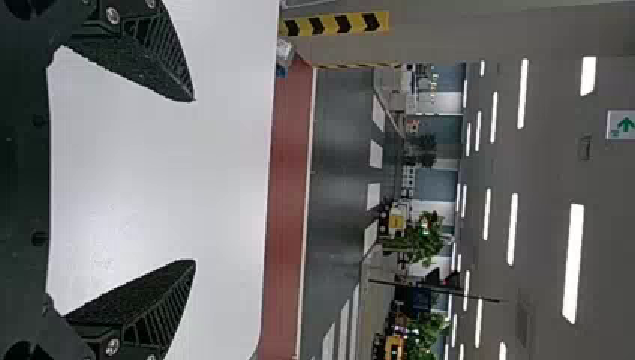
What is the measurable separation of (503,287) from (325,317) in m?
4.171

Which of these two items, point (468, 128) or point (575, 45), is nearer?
point (575, 45)

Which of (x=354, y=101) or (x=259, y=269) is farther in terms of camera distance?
(x=354, y=101)

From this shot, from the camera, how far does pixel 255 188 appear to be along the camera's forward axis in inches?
22.33

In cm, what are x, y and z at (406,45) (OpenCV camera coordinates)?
(64.3, -101.3, 247.0)

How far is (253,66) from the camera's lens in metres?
0.534

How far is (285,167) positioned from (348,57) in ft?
3.564

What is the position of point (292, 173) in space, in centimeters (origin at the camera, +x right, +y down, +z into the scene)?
(-26.0, -4.8, 288.0)

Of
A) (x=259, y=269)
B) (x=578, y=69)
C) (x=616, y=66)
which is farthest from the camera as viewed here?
(x=578, y=69)

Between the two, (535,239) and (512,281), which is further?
(512,281)

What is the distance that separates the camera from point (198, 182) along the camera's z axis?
16.62 inches

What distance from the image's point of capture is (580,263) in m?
3.419

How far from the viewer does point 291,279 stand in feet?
9.903

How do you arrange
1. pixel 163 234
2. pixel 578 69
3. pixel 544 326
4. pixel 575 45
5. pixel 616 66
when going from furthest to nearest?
1. pixel 544 326
2. pixel 578 69
3. pixel 616 66
4. pixel 575 45
5. pixel 163 234

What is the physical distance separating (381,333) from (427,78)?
8185 millimetres

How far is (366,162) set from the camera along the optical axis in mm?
6434

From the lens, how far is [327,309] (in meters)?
4.326

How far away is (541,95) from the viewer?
16.593ft

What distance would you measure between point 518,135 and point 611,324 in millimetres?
4128

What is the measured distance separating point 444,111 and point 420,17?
9.539 m

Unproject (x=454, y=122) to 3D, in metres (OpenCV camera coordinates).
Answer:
(4.429, -1.887, 10.860)

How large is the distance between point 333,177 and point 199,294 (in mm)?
3774

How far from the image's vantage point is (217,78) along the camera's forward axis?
447 mm
